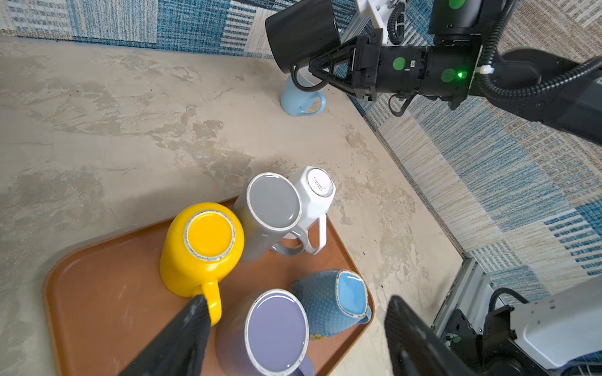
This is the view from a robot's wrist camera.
depth from camera for the point at [569, 70]
(A) 0.15 m
(B) 0.23 m
(C) 0.35 m
Answer: B
What is the depth value of the point at [92, 268]?
(A) 0.27 m
(B) 0.18 m
Answer: A
How far does the point at [255, 246] sit from the point at [92, 268]?
(A) 0.18 m
(B) 0.37 m
Answer: A
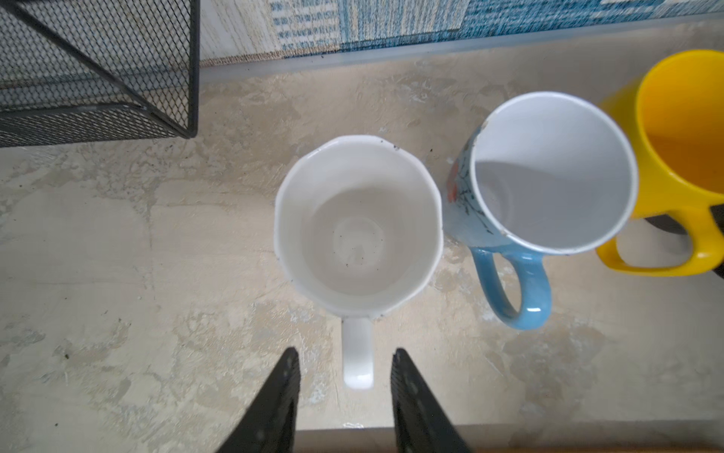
depth from camera for the point at [305, 182]
(A) 0.14 m
(B) 0.20 m
Answer: A
What is the depth value of the point at [542, 110]?
(A) 0.07 m
(B) 0.30 m
(C) 0.14 m
Answer: C
How far does the point at [305, 182] sit from the point at [471, 148]?
(A) 0.02 m
(B) 0.04 m
(C) 0.09 m
(D) 0.19 m
Answer: C
